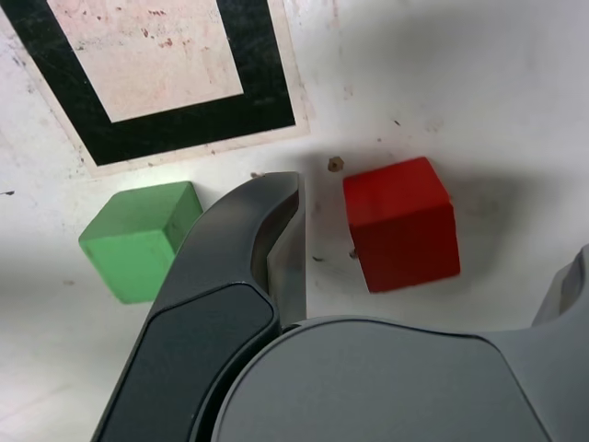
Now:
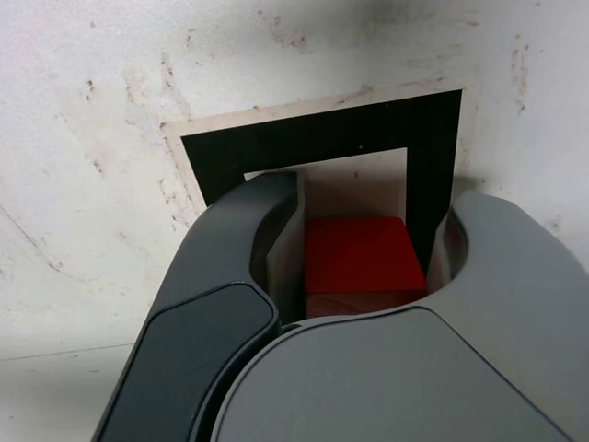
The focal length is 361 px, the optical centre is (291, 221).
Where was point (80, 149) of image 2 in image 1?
out of view
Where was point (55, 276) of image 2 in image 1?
out of view
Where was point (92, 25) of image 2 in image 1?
out of view
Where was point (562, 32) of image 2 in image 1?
out of view
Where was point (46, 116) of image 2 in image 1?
out of view
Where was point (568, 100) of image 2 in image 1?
out of view
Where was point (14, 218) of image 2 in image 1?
out of view
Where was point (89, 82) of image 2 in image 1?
out of view
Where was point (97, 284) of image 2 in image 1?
out of view
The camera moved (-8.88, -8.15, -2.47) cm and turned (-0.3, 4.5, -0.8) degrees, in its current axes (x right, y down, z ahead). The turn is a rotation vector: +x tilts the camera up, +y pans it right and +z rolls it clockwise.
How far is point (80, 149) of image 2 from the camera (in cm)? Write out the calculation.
Match in image 1: out of view, so can't triangulate
Depth by eye ≈ 12.2 cm
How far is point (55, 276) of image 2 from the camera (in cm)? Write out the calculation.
Match in image 1: out of view, so can't triangulate
Depth by eye ≈ 15.6 cm
